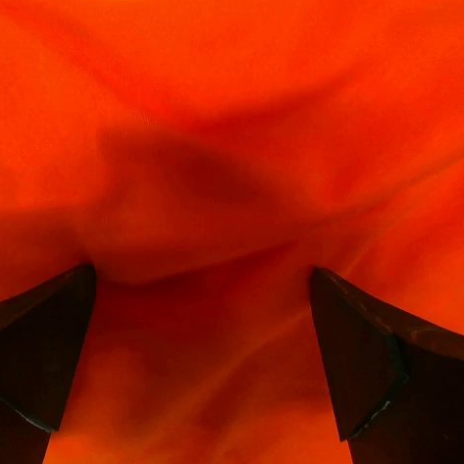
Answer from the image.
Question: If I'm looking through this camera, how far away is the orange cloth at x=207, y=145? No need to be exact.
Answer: Roughly 13 centimetres.

